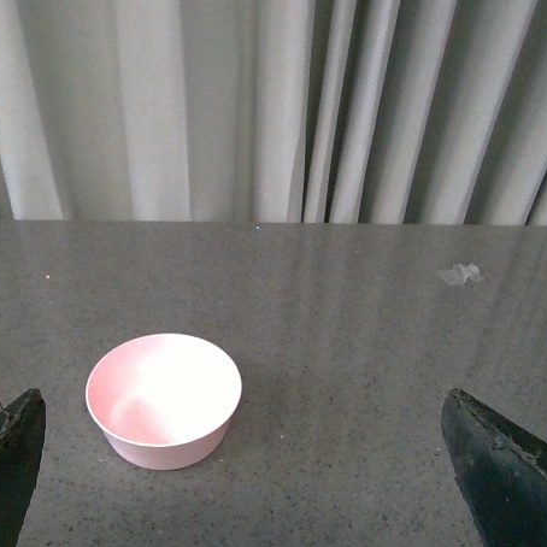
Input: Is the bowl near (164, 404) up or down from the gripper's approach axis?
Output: Down.
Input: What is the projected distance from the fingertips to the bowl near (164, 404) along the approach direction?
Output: ~0.23 m.
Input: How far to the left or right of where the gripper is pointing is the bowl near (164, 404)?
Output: 0.04 m left.
